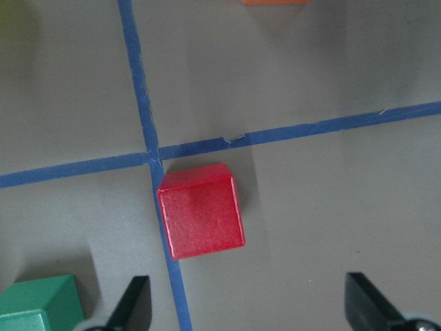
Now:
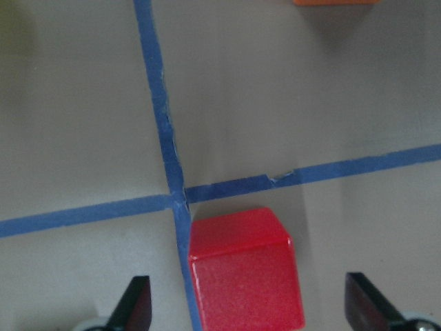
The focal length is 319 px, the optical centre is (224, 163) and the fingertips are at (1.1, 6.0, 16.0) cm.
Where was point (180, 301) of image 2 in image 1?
[156, 239]
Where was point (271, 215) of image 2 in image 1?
[225, 167]
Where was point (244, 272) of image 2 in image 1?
[198, 201]
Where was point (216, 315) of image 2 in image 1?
[178, 234]
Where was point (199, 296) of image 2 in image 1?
[165, 219]
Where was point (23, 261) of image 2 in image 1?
[30, 205]
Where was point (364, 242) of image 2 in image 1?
[301, 192]
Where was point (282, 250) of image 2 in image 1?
[227, 185]
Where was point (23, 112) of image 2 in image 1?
[31, 86]
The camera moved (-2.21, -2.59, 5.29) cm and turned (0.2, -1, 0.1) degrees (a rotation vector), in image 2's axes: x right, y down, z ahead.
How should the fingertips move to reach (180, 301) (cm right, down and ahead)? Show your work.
Match in image 1: (156, 239)
Lens distortion: small
Corrected for the turn = (156, 239) rotated by (-0.2, 1, -0.1) degrees = (162, 240)
Shift in y = 240 - 301 = -61 px
Pixels from centre = 240 - 163 = 77 px
Depth = (focal length × move down - pixels from centre × move ahead) / shift = (319 × (-2.59) - 77 × 5.29) / (-61) = (-826.21 - 407.33) / (-61) = -1233.54 / (-61) = 20.2 cm
Right of the camera = (x - centre x) × depth / focal length = (180 - 224) × 20.2 / 319 = -2.8 cm
Down from the camera = (y - centre y) × depth / focal length = (301 - 163) × 20.2 / 319 = 8.7 cm
From the fingertips = (right, down, depth) - fingertips = (-2.8, 8.7, 20.2) - (1.1, 6.0, 16.0) = (-3.9, 2.7, 4.2) cm
Between the fingers? no
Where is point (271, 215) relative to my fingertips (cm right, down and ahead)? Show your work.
Match in image 1: (225, 167)
Lens distortion: small
Corrected for the turn = (225, 167) rotated by (-0.2, 1, -0.1) degrees = (231, 168)
Shift in y = 168 - 215 = -47 px
Pixels from centre = 168 - 163 = 5 px
Depth = (focal length × move down - pixels from centre × move ahead) / shift = (319 × (-2.59) - 5 × 5.29) / (-47) = (-826.21 - 26.45) / (-47) = -852.66 / (-47) = 18.1 cm
Right of the camera = (x - centre x) × depth / focal length = (271 - 224) × 18.1 / 319 = 2.7 cm
Down from the camera = (y - centre y) × depth / focal length = (215 - 163) × 18.1 / 319 = 3.0 cm
From the fingertips = (right, down, depth) - fingertips = (2.7, 3.0, 18.1) - (1.1, 6.0, 16.0) = (1.6, -3.0, 2.1) cm
Between the fingers? no
